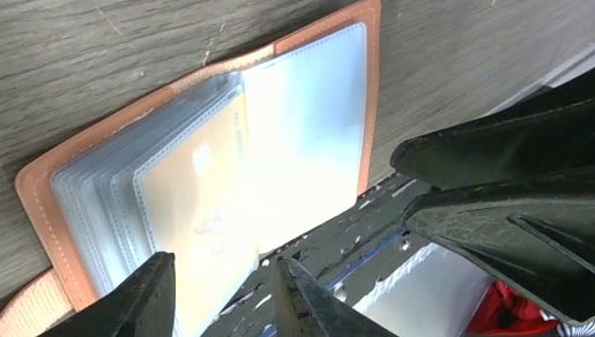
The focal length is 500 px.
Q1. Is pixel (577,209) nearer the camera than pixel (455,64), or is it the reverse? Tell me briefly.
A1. Looks like pixel (577,209).

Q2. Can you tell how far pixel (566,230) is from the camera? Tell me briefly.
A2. Roughly 19.0 centimetres.

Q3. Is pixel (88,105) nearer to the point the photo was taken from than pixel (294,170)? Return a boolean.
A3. true

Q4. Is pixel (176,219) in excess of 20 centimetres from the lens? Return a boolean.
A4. false

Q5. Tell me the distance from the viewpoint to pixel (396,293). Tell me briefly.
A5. 44.9 centimetres, roughly.

